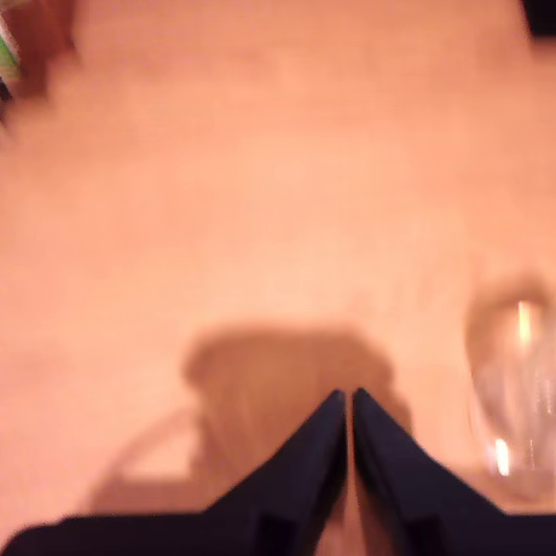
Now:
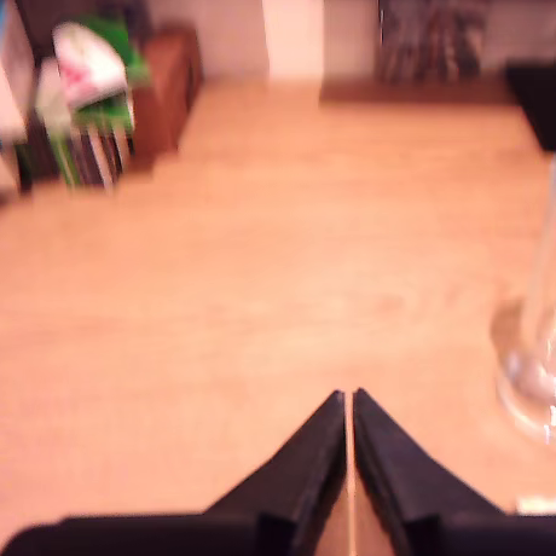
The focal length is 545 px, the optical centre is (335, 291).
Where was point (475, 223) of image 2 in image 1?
[453, 167]
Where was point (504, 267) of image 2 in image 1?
[484, 238]
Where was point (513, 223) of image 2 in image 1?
[495, 164]
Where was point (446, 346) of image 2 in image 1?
[422, 358]
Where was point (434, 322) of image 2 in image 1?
[409, 325]
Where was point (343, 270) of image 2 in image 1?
[306, 254]
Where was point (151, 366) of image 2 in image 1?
[110, 416]
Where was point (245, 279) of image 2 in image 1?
[196, 278]
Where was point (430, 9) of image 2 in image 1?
out of view
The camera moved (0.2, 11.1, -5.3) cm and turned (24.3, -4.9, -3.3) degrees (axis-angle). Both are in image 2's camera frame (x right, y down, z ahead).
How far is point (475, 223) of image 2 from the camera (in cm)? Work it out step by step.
In image 1: (453, 167)
Lens distortion: small
Corrected for the turn = (453, 167) rotated by (-24.3, 4.9, 3.3) degrees = (503, 410)
Shift in y = 410 - 223 = 187 px
Pixels from centre = 410 - 291 = 119 px
Depth = (focal length × move down - pixels from centre × move ahead) / shift = (545 × 11.1 - 119 × (-5.3)) / 187 = (6049.5 - (-630.7)) / 187 = 6680.2 / 187 = 35.7 cm
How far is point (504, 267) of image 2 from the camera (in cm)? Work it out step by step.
In image 1: (484, 238)
Lens distortion: small
Corrected for the turn = (484, 238) rotated by (-24.3, 4.9, 3.3) degrees = (542, 489)
Shift in y = 489 - 267 = 222 px
Pixels from centre = 489 - 291 = 198 px
Depth = (focal length × move down - pixels from centre × move ahead) / shift = (545 × 11.1 - 198 × (-5.3)) / 222 = (6049.5 - (-1049.4)) / 222 = 7098.9 / 222 = 32.0 cm
